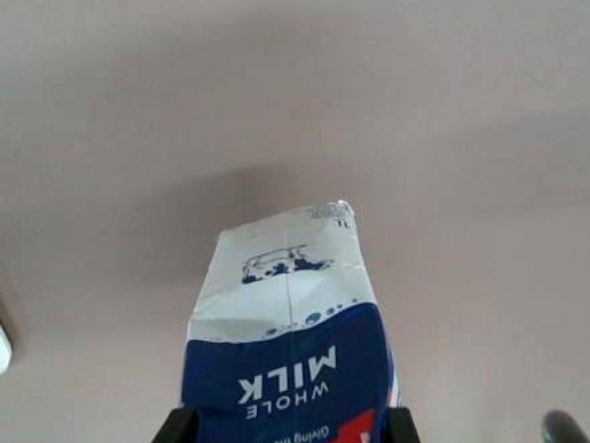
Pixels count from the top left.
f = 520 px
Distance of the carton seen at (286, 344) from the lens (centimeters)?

Approx. 14.5 centimetres

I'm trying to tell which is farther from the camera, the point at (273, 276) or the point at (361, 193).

The point at (361, 193)

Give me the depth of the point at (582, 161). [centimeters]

Approx. 41.8 centimetres

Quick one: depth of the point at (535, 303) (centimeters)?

Approx. 48.3 centimetres

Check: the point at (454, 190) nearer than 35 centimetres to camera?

No

